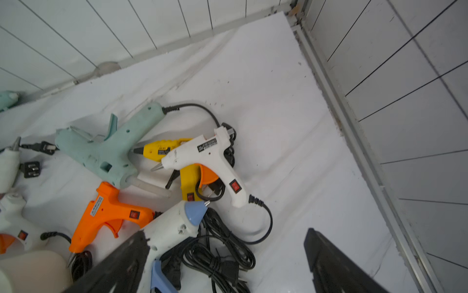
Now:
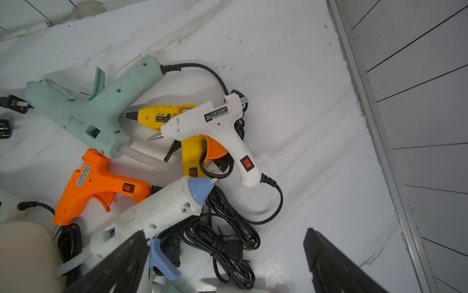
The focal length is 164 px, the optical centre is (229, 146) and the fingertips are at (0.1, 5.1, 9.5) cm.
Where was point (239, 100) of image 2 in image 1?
[227, 132]
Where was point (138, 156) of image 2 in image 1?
[143, 185]
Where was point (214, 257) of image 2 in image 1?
[212, 279]
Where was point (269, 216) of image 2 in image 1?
[263, 236]
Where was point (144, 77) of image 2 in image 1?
[149, 118]
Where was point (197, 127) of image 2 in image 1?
[192, 157]
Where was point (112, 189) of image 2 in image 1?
[120, 217]
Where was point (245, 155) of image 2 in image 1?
[233, 178]
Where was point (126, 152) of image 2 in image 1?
[133, 182]
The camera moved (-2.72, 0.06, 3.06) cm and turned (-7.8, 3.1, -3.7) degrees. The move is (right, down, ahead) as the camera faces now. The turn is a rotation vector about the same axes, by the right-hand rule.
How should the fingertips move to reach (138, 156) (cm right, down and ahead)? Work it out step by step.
In image 1: (143, 185)
Lens distortion: small
Without the rotation = (143, 185) rotated by (7.8, -3.1, 3.7) degrees = (132, 157)
Parallax in x = 132 - 138 = -6 px, too small to triangulate
Estimated depth ≈ 22.2 cm
Right of the camera ≈ -12.3 cm
Down from the camera ≈ 1.2 cm
From the fingertips = (right, down, depth) - fingertips = (-12.3, 1.2, 22.2) - (0.1, 5.1, 9.5) = (-12.4, -3.9, 12.7) cm
Would closing now pinch that exact spot? no
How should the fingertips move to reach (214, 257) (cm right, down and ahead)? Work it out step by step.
In image 1: (212, 279)
Lens distortion: small
Without the rotation = (212, 279) rotated by (7.8, -3.1, 3.7) degrees = (198, 245)
Parallax in x = 198 - 214 = -16 px
Pixels from centre = 198 - 229 = -31 px
Depth = (focal length × move right - pixels from centre × move ahead) / parallax = (164 × (-2.72) - (-31) × 3.06) / (-16) = (-446.08 - (-94.86)) / (-16) = -351.22 / (-16) = 22.0 cm
Right of the camera ≈ -1.9 cm
Down from the camera ≈ 13.9 cm
From the fingertips = (right, down, depth) - fingertips = (-1.9, 13.9, 22.0) - (0.1, 5.1, 9.5) = (-2.0, 8.8, 12.5) cm
Would closing now pinch that exact spot? no
